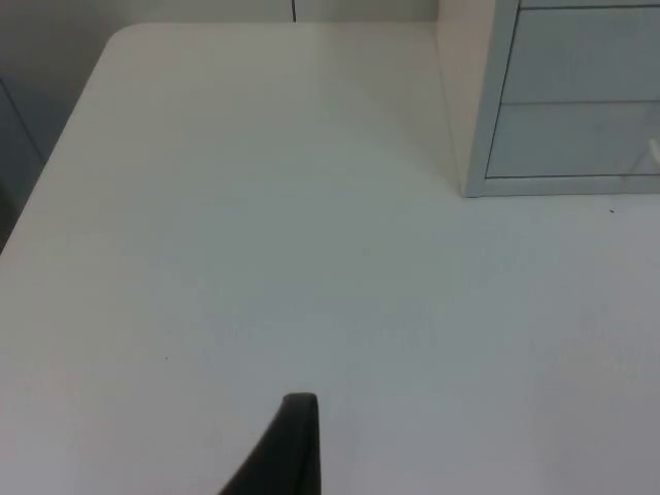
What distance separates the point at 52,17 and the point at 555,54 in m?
0.604

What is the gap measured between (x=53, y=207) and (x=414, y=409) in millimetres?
363

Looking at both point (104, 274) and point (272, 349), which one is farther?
point (104, 274)

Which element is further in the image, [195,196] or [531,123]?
[195,196]

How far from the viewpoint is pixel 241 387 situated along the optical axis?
1.447ft

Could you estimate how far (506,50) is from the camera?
0.441m

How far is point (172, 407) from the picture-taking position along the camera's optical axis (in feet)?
1.418

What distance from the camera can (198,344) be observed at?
0.465 metres

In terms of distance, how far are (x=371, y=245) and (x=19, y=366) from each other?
27.9 cm

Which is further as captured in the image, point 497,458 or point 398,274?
point 398,274

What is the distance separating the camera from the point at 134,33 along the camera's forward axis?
0.752 meters

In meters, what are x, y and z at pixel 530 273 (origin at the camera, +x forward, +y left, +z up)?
(0.497, -0.154, -0.012)

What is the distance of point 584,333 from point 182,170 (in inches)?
14.70

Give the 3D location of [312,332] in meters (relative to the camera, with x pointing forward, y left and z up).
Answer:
(0.469, 0.016, -0.055)

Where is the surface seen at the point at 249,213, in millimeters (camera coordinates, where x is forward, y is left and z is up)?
(552, 74, 39)

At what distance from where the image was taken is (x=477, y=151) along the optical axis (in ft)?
1.685

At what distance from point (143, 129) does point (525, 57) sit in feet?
1.225

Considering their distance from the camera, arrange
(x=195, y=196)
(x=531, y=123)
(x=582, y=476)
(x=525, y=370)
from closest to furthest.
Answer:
(x=582, y=476) → (x=525, y=370) → (x=531, y=123) → (x=195, y=196)

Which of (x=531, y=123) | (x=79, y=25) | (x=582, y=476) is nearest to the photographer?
(x=582, y=476)

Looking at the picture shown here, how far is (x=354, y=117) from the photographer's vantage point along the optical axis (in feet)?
2.085

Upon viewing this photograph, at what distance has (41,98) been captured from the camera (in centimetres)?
85.3

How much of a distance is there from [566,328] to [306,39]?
0.450m

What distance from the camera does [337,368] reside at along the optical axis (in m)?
0.448
